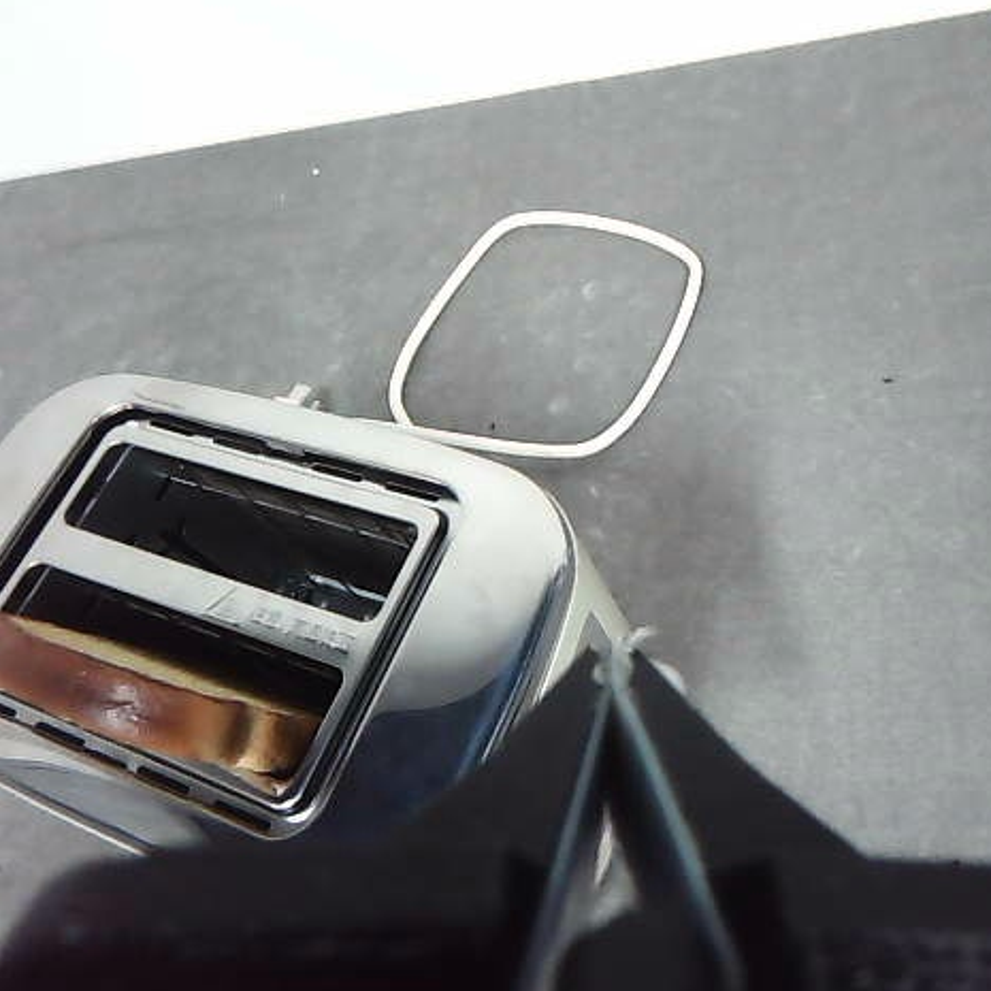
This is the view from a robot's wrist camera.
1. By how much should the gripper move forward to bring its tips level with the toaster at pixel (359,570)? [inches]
Roughly 8.4 inches
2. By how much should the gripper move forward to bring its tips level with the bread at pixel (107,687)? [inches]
Roughly 4.8 inches
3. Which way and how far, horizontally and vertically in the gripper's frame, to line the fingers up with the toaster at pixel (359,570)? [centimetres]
Left by 10.1 centimetres, down by 9.1 centimetres
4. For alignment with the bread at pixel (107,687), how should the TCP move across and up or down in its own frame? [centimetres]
Left by 14.9 centimetres, down by 8.4 centimetres
